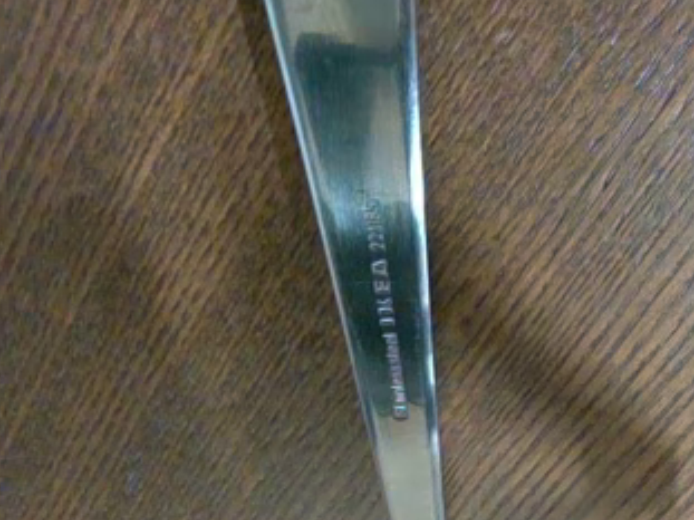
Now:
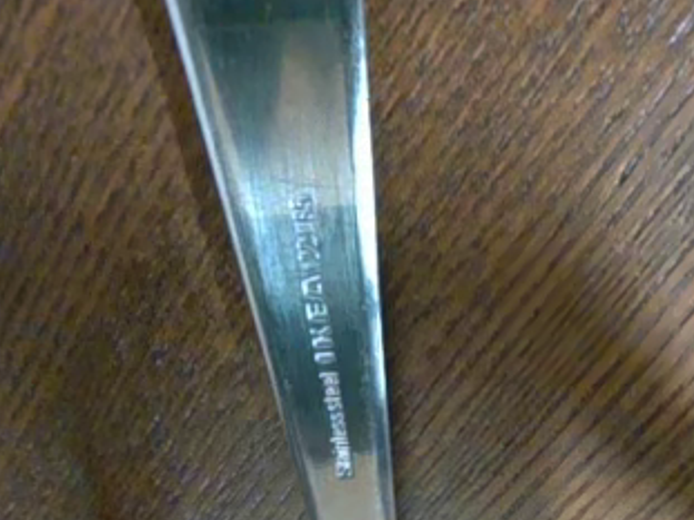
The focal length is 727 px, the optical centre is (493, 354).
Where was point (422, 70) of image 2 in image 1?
[457, 110]
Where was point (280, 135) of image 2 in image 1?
[359, 162]
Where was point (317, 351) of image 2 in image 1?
[381, 317]
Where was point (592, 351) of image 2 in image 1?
[588, 318]
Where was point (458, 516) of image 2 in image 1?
[487, 456]
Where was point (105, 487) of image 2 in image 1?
[214, 435]
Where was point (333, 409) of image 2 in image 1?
[393, 362]
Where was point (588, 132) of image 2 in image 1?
[578, 151]
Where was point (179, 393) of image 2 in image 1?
[273, 358]
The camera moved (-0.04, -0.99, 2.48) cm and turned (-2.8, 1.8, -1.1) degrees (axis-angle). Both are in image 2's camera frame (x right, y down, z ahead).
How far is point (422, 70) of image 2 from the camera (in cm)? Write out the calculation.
In image 1: (457, 110)
Lens distortion: small
Corrected for the turn = (457, 110) rotated by (2.8, -1.8, 1.1) degrees = (438, 68)
Disparity in x = 438 - 422 = 16 px
Pixels from centre = 438 - 493 = -55 px
Depth = (focal length · move right - pixels from centre · move ahead) / disparity = (727 · (-0.04) - (-55) · 2.48) / 16 = (-29.08 - (-136.4)) / 16 = 107.32 / 16 = 6.7 cm
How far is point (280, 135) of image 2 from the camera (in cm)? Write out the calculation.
In image 1: (359, 162)
Lens distortion: small
Corrected for the turn = (359, 162) rotated by (2.8, -1.8, 1.1) degrees = (337, 119)
Disparity in x = 337 - 280 = 57 px
Pixels from centre = 337 - 493 = -156 px
Depth = (focal length · move right - pixels from centre · move ahead) / disparity = (727 · (-0.04) - (-156) · 2.48) / 57 = (-29.08 - (-386.88)) / 57 = 357.8 / 57 = 6.3 cm
